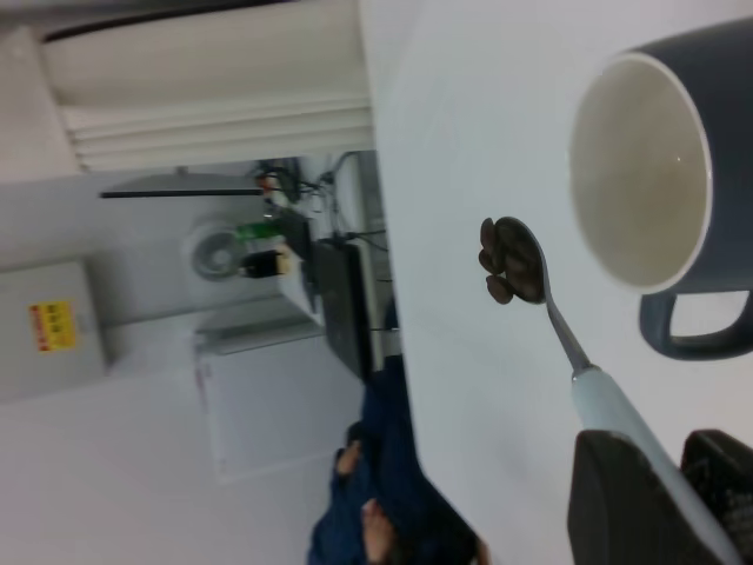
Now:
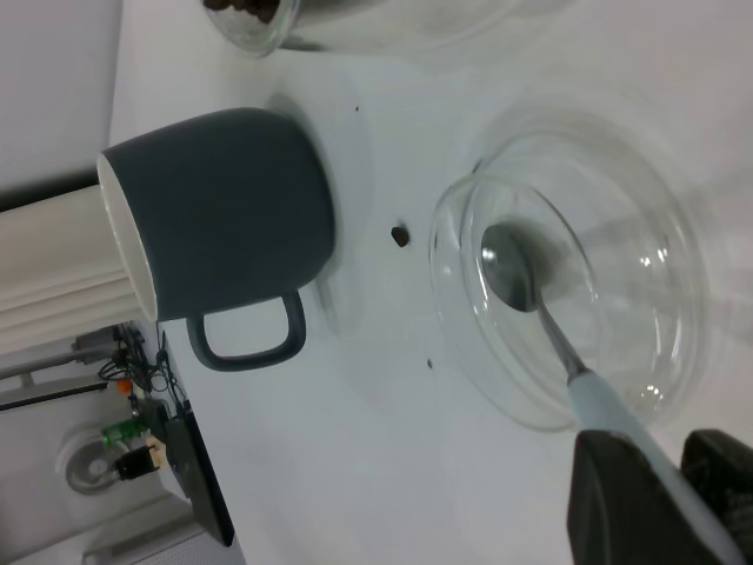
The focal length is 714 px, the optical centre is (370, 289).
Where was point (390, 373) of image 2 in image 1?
out of view
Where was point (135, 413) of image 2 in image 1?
[269, 217]
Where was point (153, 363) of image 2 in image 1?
[312, 181]
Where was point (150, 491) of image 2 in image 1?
[265, 289]
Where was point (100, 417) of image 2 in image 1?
[229, 209]
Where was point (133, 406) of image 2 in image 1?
[268, 209]
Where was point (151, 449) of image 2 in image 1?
[279, 255]
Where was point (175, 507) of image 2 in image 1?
[283, 308]
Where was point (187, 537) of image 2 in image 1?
[292, 339]
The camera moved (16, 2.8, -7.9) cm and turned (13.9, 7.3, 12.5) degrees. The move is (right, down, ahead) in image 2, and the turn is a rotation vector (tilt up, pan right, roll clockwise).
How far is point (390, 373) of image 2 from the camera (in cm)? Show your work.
Same point in image 1: out of view, so can't triangulate
Depth by eye ≈ 33.0 cm
